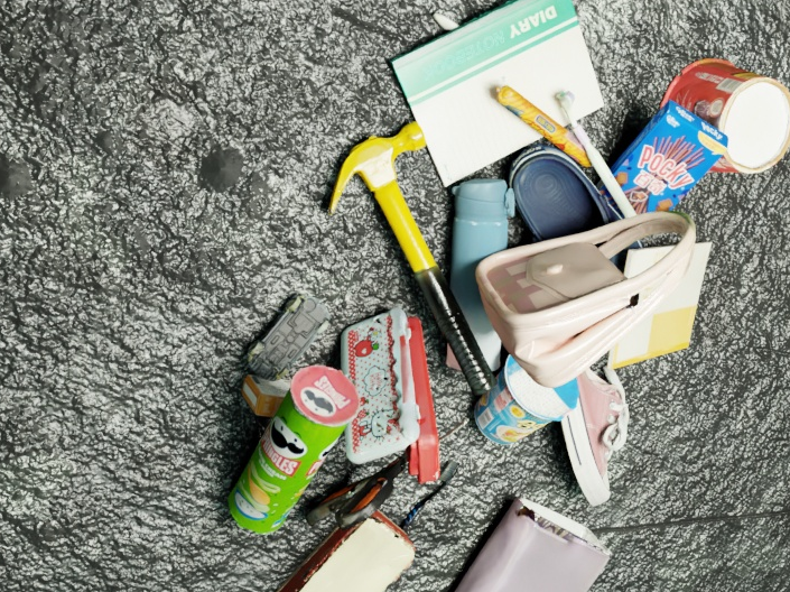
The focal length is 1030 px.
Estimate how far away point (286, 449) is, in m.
1.044
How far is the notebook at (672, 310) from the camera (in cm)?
127.0
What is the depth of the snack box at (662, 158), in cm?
118.8
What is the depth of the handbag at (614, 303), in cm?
107.4
